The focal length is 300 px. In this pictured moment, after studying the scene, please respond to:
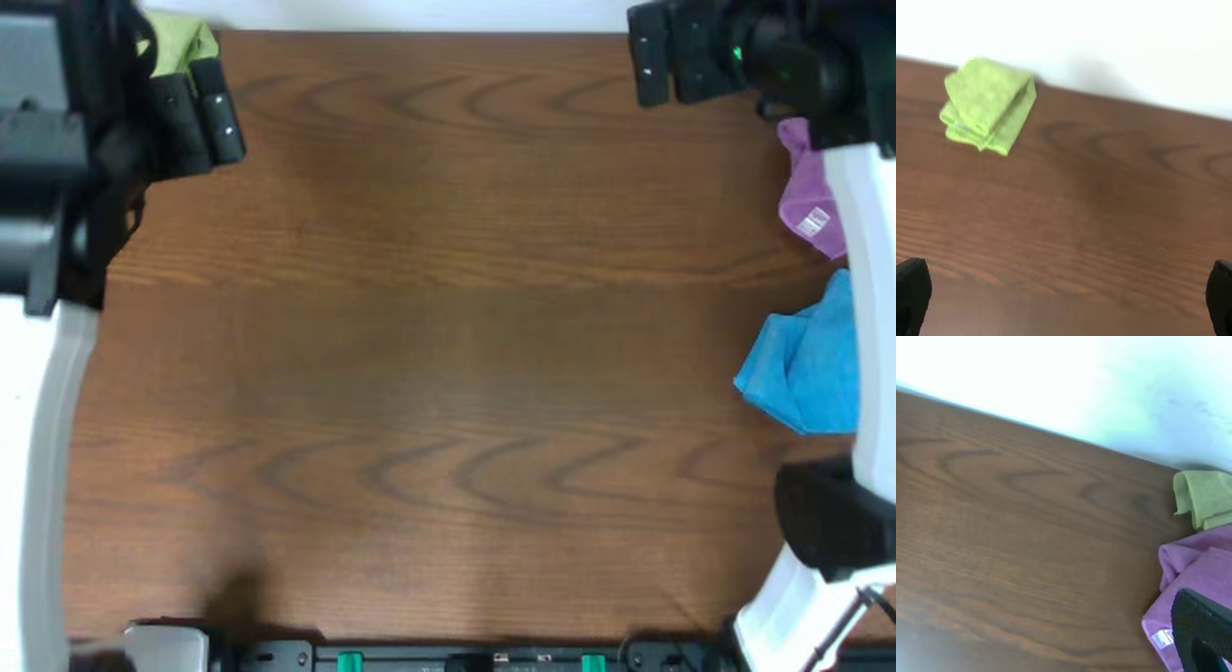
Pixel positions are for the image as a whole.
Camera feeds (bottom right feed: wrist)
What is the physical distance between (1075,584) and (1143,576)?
0.109 m

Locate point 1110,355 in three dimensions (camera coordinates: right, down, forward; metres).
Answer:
(0.056, -0.184, 0.384)

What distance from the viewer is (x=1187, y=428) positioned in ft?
1.573

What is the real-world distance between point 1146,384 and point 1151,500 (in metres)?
0.197

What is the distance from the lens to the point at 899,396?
49.9 centimetres

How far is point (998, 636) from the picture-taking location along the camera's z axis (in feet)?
1.371

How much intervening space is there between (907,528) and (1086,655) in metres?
0.323

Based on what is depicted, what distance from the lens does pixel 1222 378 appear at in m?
0.389

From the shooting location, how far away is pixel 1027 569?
456 mm

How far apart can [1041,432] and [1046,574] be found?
245 mm

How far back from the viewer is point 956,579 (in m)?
0.428

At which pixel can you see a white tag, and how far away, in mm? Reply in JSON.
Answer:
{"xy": [1159, 636], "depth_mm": 450}

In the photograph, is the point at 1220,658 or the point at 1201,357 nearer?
the point at 1220,658

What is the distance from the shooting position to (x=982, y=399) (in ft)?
1.638

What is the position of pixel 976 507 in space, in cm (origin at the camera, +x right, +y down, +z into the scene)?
(-13.9, 0.5, 46.8)

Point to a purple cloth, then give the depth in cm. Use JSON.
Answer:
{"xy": [1229, 597], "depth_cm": 43.2}

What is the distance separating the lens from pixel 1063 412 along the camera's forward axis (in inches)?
19.44

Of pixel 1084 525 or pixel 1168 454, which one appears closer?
pixel 1084 525

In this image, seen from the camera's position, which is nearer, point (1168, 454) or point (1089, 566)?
point (1089, 566)
